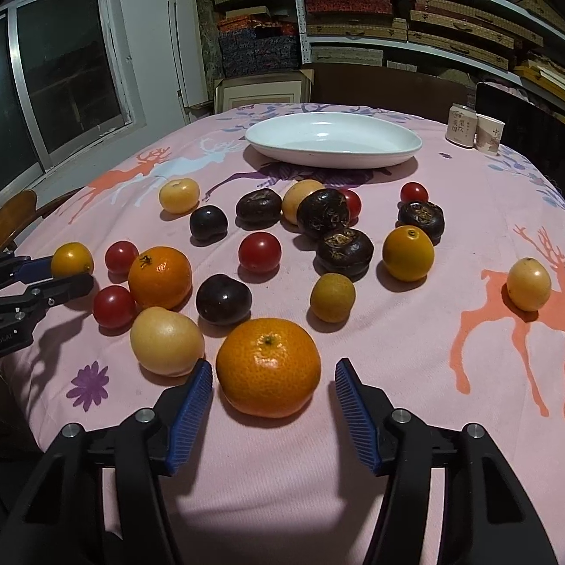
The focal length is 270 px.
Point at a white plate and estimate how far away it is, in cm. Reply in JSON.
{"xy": [332, 140], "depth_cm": 37.0}
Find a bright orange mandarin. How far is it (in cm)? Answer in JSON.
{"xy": [269, 363], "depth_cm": 10.3}
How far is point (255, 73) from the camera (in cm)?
126.1
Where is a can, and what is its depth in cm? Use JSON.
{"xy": [462, 124], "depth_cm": 35.9}
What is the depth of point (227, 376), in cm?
10.7
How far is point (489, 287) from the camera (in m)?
0.157
